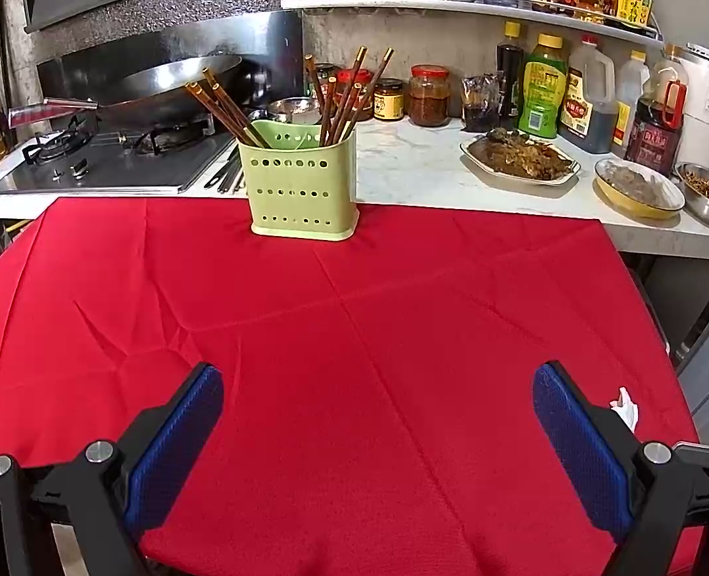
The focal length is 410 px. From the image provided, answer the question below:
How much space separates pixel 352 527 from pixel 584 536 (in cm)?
18.3

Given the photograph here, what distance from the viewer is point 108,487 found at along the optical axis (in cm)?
6.3

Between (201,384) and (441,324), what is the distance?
0.338 m

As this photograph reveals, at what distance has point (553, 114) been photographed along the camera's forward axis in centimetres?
76.9

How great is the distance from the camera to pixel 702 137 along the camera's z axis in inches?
22.47

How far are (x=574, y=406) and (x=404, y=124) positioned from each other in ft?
2.831

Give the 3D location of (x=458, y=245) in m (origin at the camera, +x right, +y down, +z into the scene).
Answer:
(0.134, -0.054, 0.508)

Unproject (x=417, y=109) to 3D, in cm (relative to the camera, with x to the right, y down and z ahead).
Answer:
(13.7, -39.0, 82.0)

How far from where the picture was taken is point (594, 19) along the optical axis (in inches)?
22.59

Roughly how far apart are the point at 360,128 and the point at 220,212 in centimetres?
40.2

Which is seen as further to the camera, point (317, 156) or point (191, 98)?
point (191, 98)

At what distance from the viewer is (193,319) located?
42.4 centimetres

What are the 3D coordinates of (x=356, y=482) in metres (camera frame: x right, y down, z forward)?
(0.000, 0.153, 0.293)

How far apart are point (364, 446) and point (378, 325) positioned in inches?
5.30

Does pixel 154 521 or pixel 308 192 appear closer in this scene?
pixel 154 521

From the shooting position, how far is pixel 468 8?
0.606 m

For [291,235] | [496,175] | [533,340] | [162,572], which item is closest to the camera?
[162,572]

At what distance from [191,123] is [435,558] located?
33.98 inches

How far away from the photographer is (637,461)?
0.209ft

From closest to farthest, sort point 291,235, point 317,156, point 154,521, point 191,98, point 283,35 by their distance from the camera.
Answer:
point 154,521 < point 317,156 < point 291,235 < point 191,98 < point 283,35

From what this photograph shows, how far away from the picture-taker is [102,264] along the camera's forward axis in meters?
0.497

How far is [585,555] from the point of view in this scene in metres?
0.224

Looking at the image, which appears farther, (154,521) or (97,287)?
(97,287)
